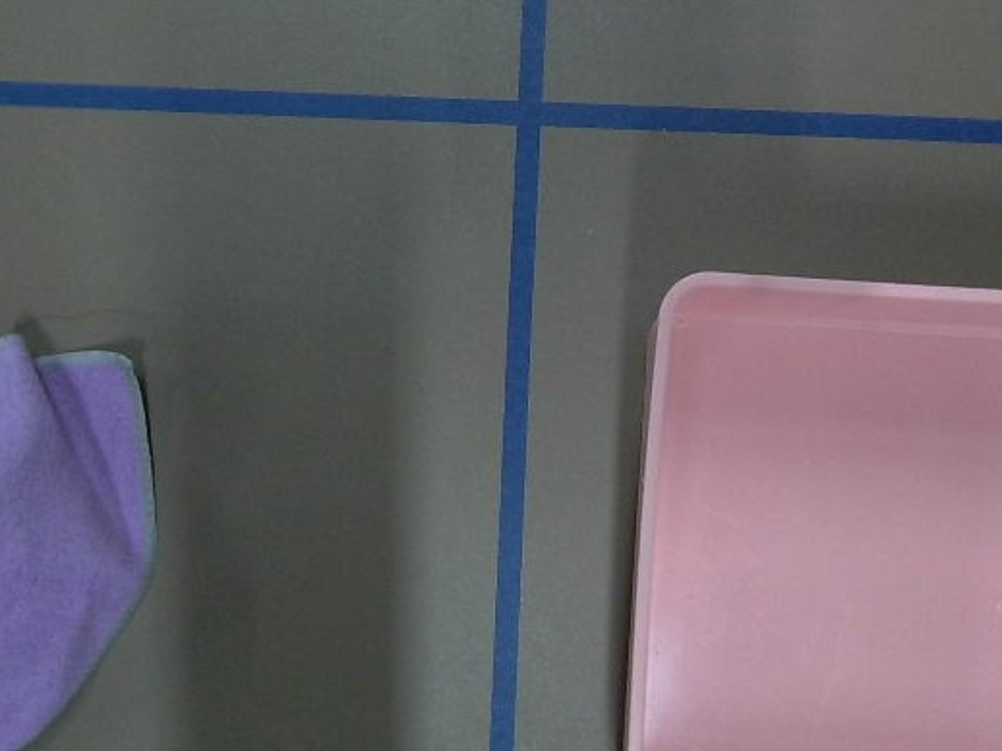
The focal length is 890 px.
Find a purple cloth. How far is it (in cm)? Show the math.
Position in the image: (35, 488)
Edges: (35, 360), (35, 734)
Apparent span = 734 − 360 = 374 px
Real span ≈ 15.2 cm
Depth = focal length × real span / apparent span = 890 × 15.2 / 374 = 36.2 cm
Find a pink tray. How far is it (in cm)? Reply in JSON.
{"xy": [894, 577], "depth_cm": 37.0}
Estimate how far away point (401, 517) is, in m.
0.37
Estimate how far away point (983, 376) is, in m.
0.37
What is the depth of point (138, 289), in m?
0.37
